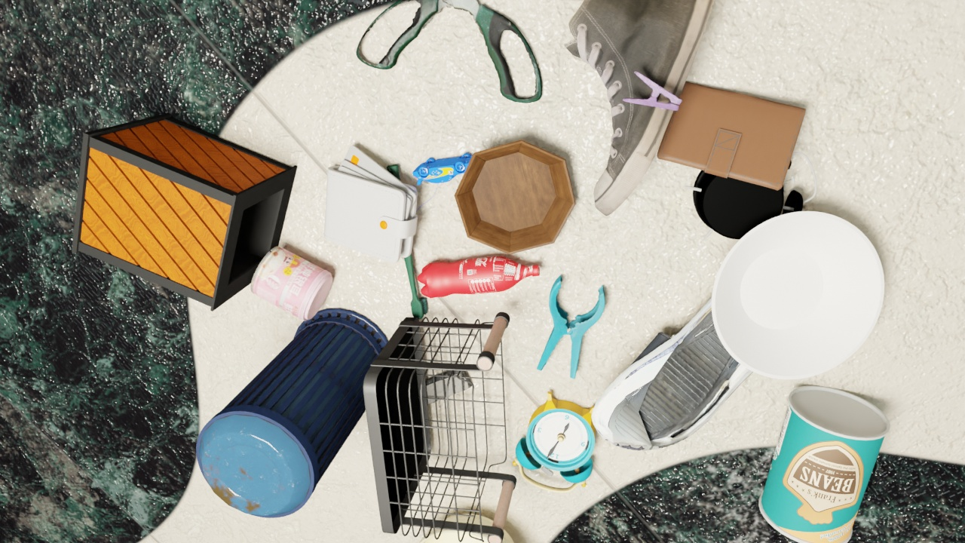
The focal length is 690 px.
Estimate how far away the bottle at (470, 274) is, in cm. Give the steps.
Edges: (418, 281), (540, 269)
Real size ≈ 14.2 cm
Apparent size = √((540 − 418)² + (281 − 269)²) = 123 px
Depth = focal length × real size / apparent size = 690 × 14.2 / 123 = 79.7 cm
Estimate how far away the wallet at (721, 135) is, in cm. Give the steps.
Edges: (670, 118), (794, 148)
Real size ≈ 12.6 cm
Apparent size = √((794 − 670)² + (148 − 118)²) = 128 px
Depth = focal length × real size / apparent size = 690 × 12.6 / 128 = 67.9 cm
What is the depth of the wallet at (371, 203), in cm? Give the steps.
Edges: (356, 146), (356, 252)
Real size ≈ 12.1 cm
Apparent size = 252 − 146 = 106 px
Depth = focal length × real size / apparent size = 690 × 12.1 / 106 = 78.8 cm
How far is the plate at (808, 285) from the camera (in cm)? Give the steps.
Edges: (711, 293), (885, 292)
Real size ≈ 17.8 cm
Apparent size = √((885 − 711)² + (293 − 292)²) = 174 px
Depth = focal length × real size / apparent size = 690 × 17.8 / 174 = 70.6 cm
